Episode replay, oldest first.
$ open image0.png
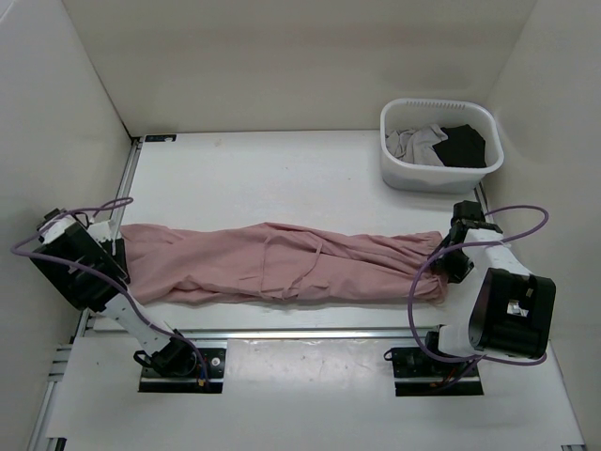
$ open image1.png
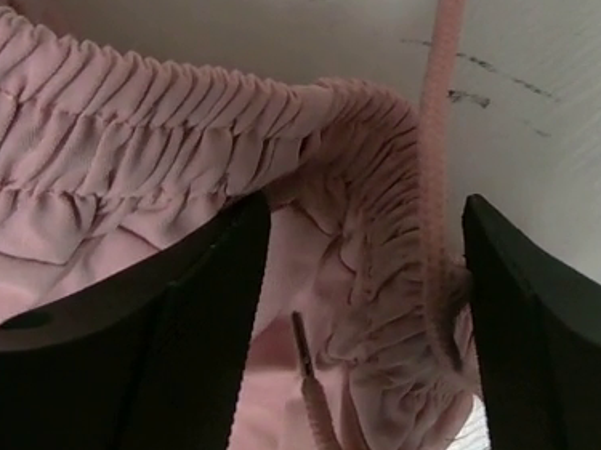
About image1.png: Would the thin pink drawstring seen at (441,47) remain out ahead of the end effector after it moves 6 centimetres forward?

no

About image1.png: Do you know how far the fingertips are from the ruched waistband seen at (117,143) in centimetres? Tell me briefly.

Estimated at 5.5 centimetres.

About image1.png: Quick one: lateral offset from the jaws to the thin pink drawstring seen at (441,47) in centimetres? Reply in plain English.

Roughly 1.8 centimetres right for the thin pink drawstring seen at (441,47).

